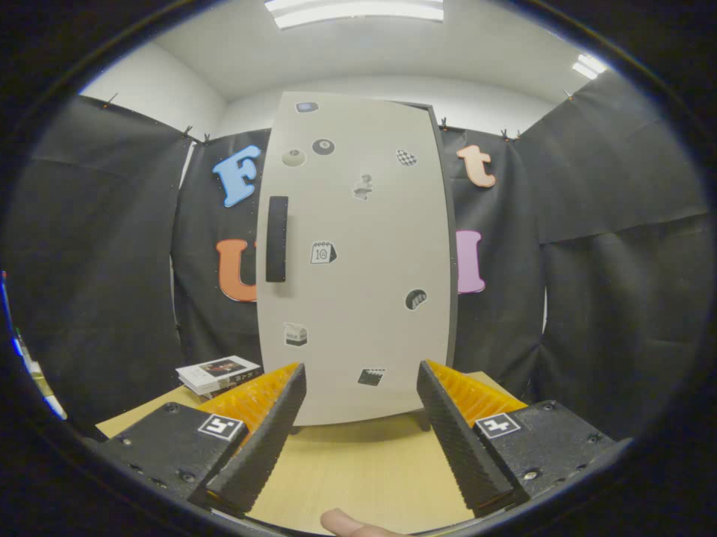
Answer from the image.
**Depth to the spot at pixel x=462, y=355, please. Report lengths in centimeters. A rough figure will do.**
100cm

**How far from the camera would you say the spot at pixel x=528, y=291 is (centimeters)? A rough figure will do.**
96cm

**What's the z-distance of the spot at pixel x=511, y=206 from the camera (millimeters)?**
995mm

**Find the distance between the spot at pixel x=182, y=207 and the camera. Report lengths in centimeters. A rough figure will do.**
91cm

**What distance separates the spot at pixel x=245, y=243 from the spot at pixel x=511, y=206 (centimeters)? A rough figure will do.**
122cm

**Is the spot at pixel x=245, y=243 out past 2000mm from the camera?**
No

